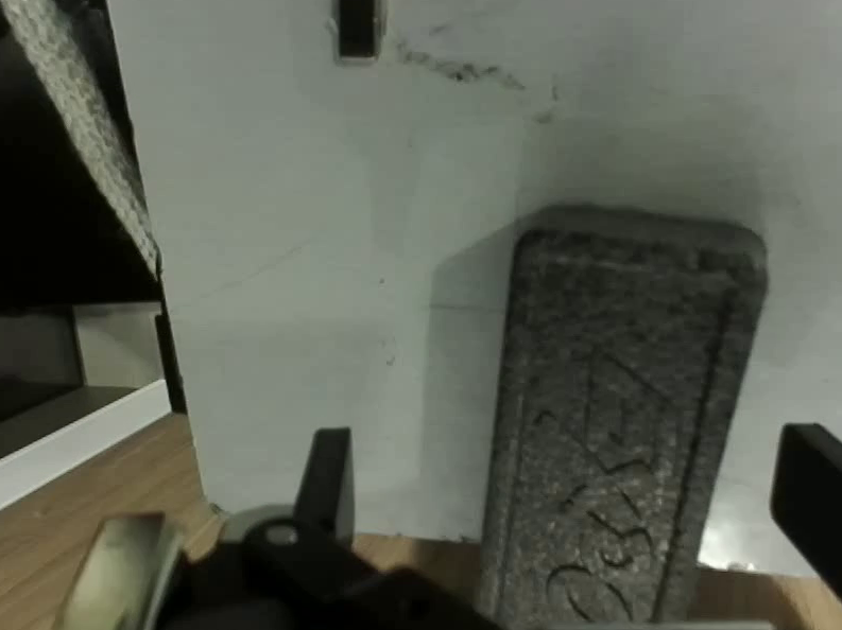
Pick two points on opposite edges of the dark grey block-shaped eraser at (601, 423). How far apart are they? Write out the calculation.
Physical span ≈ 5.0 cm
Edges: (495, 412), (726, 437)
Span in the image = √((726 − 495)² + (437 − 412)²) = 232 px
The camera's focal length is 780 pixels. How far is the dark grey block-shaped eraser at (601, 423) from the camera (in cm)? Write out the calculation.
Depth = focal length × physical span ÷ span in the image = 780 × 5.0 ÷ 232 = 16.8 cm
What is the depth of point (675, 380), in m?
0.16
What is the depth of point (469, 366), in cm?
20.7
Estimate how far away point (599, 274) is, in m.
0.16
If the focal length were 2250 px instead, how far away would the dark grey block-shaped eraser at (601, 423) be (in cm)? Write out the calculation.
Depth = focal length × physical span ÷ span in the image = 2250 × 5.0 ÷ 232 = 48.5 cm
